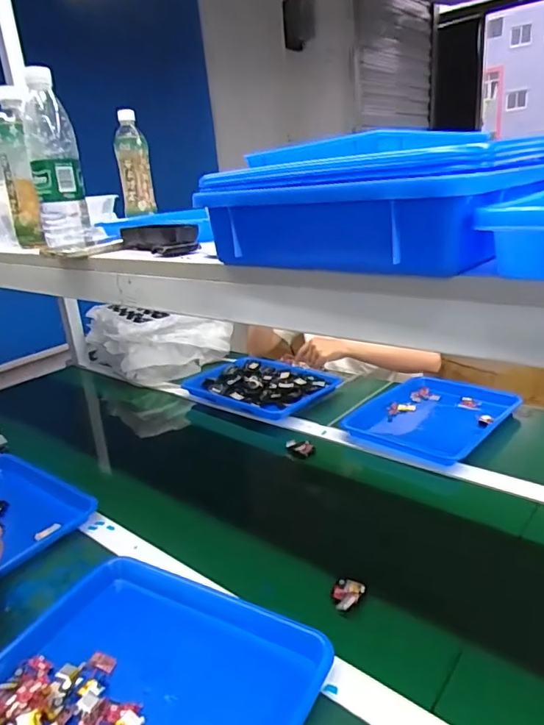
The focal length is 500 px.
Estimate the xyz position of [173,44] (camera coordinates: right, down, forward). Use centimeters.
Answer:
(-38.6, -125.1, 198.2)

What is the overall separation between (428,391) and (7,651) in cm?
85.9

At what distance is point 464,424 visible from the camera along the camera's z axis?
95.2 centimetres

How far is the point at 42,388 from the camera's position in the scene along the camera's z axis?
57.53 inches

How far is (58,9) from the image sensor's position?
57.15 inches

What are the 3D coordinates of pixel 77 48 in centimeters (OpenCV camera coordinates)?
(-60.1, -96.9, 155.7)

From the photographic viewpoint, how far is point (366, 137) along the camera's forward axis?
37.8 cm

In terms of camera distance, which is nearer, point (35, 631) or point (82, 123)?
point (35, 631)

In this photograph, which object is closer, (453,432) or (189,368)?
(453,432)

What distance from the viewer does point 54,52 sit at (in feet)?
4.75

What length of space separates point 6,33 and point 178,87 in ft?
3.40

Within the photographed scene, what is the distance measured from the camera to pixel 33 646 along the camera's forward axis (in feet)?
1.86

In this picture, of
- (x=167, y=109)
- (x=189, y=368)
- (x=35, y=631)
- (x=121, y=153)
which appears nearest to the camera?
(x=35, y=631)

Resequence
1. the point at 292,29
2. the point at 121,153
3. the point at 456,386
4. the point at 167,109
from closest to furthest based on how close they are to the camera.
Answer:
the point at 121,153
the point at 456,386
the point at 167,109
the point at 292,29

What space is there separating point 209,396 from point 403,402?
1.381ft

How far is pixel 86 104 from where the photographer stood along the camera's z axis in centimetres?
161.9

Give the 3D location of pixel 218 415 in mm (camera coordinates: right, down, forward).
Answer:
(-119, 119, 1126)

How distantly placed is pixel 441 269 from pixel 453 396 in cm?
79.0

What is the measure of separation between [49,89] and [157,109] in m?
1.48

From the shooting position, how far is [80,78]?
1.58 metres

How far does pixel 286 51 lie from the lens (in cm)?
252.5

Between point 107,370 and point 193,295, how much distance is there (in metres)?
0.95

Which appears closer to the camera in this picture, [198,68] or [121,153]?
[121,153]
